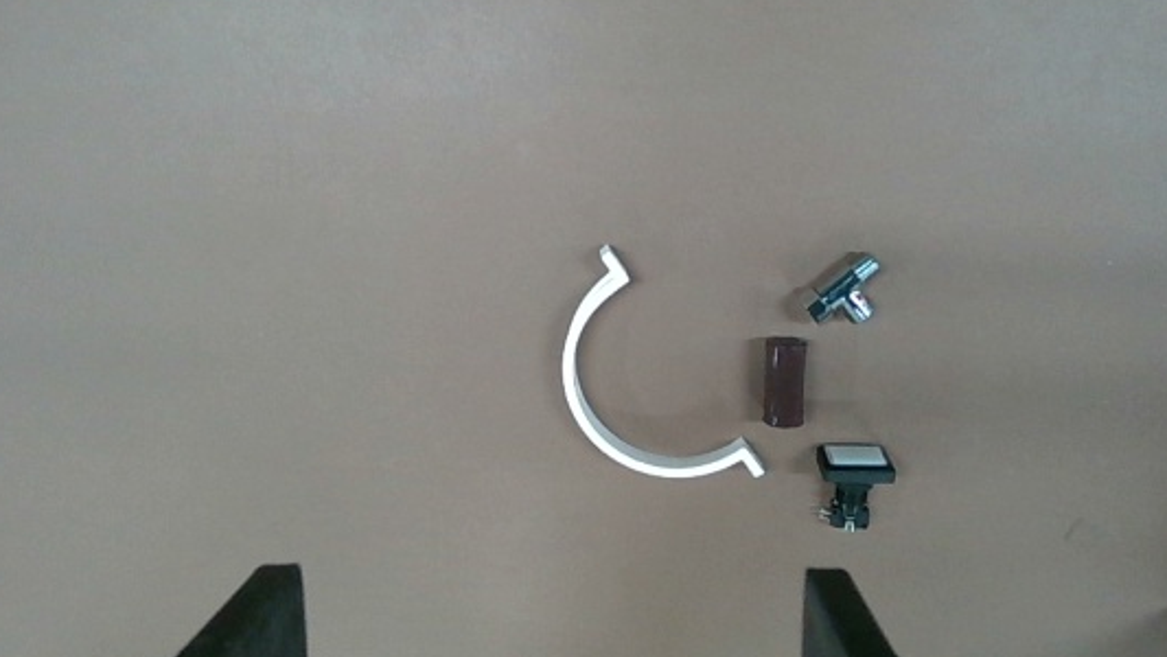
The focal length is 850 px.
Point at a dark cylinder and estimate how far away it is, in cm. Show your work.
Location: (782, 351)
Opposite edges: (783, 428), (786, 338)
Apparent span = √((786 − 783)² + (428 − 338)²) = 90 px
Real span ≈ 6.5 cm
Depth = focal length × real span ÷ apparent span = 850 × 6.5 ÷ 90 = 61.4 cm
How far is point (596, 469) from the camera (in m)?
0.643
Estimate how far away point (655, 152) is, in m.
0.595
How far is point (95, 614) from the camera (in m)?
0.685
